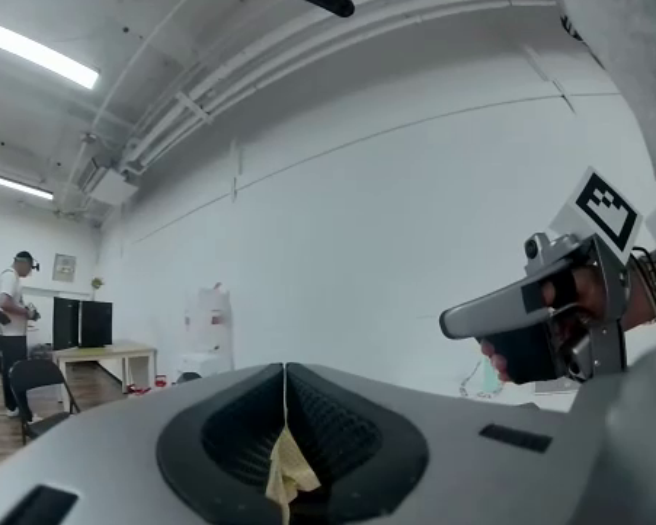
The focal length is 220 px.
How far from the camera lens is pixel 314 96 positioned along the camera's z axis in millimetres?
1541

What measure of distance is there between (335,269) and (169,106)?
2463mm

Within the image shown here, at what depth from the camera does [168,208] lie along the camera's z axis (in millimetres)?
2071

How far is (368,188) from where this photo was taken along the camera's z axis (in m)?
1.27

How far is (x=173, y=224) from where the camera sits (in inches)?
77.09

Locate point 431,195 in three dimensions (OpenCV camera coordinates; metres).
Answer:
(0.559, -0.351, 1.136)

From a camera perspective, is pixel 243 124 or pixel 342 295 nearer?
pixel 342 295

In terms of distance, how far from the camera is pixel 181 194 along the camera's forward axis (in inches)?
78.93

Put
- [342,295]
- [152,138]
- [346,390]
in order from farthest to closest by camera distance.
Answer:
[152,138] > [342,295] > [346,390]

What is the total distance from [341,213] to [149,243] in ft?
7.83

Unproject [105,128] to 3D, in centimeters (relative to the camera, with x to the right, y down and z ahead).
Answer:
(-265.2, -170.0, 159.3)

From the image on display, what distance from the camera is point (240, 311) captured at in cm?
145.2

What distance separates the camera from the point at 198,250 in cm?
172.4

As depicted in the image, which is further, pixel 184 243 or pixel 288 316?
pixel 184 243

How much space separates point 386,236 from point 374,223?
10.0 centimetres

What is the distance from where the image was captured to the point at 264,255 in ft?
4.77

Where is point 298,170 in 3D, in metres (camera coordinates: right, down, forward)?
(-0.190, -0.645, 1.467)

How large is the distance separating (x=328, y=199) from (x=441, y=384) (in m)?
1.18

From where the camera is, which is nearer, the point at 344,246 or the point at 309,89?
the point at 344,246

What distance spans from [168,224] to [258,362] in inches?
72.27

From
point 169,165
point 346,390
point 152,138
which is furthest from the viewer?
point 169,165

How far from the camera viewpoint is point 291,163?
150.1cm

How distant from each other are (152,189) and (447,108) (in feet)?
11.11
